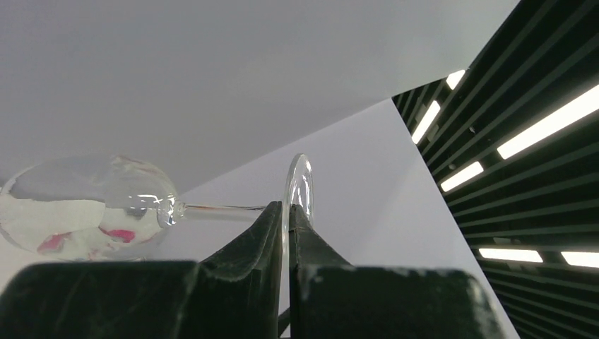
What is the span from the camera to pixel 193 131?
727mm

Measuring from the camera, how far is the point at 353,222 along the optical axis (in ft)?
3.129

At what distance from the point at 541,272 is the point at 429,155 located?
1628 millimetres

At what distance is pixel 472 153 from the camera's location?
9.395 feet

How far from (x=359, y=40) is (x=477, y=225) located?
320.3 centimetres

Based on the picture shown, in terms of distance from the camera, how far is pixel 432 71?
0.942 metres

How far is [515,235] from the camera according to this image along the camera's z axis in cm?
269.0

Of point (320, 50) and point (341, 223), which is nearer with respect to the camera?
point (320, 50)

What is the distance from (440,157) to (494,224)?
0.910 m

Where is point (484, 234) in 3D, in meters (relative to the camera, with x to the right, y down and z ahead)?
(1.942, 0.630, 3.144)

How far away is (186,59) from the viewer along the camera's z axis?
1.699 feet

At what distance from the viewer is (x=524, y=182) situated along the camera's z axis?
2.341 metres

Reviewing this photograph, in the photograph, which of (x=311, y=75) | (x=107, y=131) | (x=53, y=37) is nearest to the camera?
(x=53, y=37)

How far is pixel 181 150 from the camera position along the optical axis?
79.0cm

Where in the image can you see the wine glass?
[88, 205]

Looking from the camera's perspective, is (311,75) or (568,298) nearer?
(311,75)

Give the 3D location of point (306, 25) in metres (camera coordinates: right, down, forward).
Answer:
(0.017, -0.268, 0.550)

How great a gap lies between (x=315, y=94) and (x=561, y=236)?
8.034 ft
